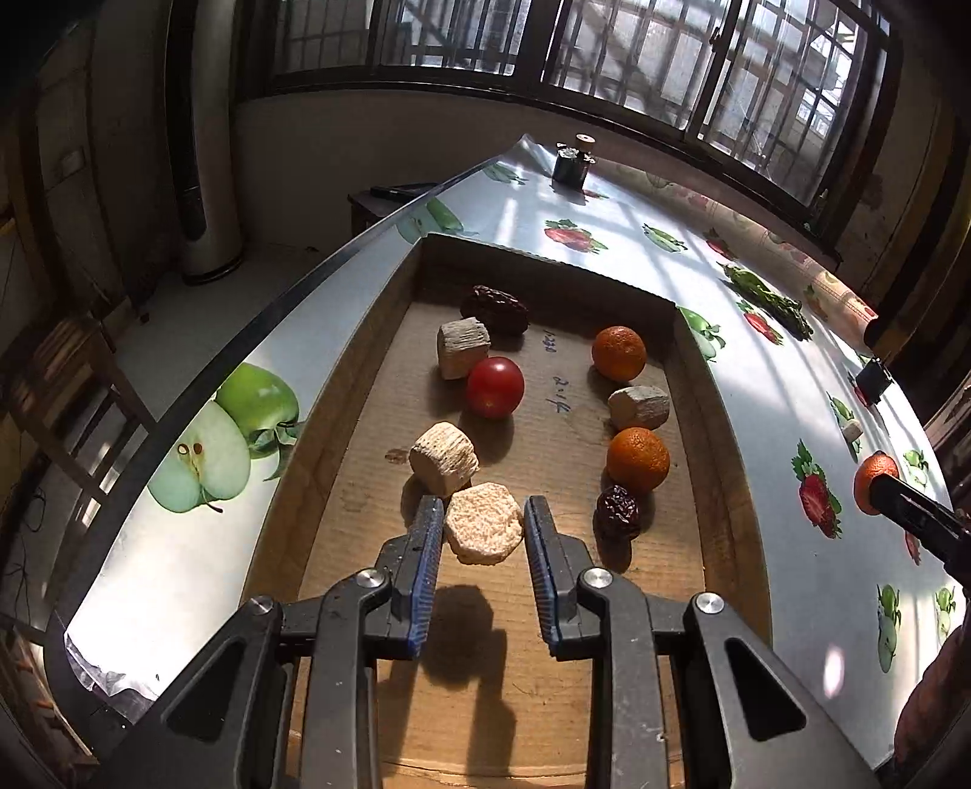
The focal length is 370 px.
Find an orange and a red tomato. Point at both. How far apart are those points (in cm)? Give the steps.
Orange: at (638, 461), depth ≈ 16.5 cm
Red tomato: at (493, 390), depth ≈ 17.7 cm
Difference across the image ≈ 7.7 cm
Depth difference = 17.7 − 16.5 = 1.2 cm
Distance = √(difference across the image² + depth difference²) = √(7.7² + 1.2²) = 7.8 cm
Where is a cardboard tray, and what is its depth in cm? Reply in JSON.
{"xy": [487, 711], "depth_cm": 10.8}
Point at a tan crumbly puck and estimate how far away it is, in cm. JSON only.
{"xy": [483, 527], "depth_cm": 11.6}
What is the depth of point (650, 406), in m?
0.191
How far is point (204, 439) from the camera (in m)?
0.140
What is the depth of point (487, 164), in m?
0.500
